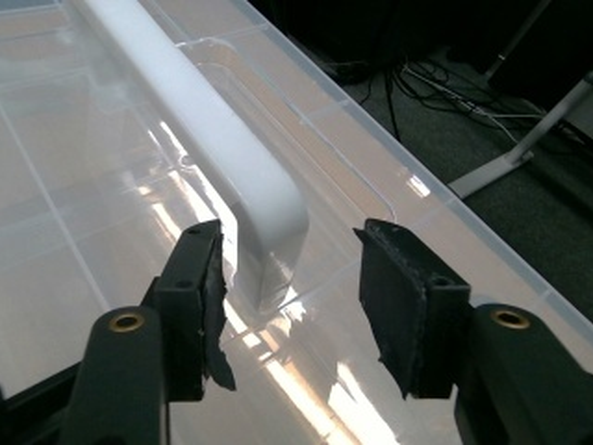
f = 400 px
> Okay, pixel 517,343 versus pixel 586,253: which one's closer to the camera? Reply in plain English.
Pixel 517,343 is closer.
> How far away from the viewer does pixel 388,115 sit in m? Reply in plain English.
Somewhere near 1.63 m.
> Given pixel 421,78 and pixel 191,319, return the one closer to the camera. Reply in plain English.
Going with pixel 191,319.
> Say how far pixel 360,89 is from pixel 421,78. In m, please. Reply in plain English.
It comes to 0.33 m.
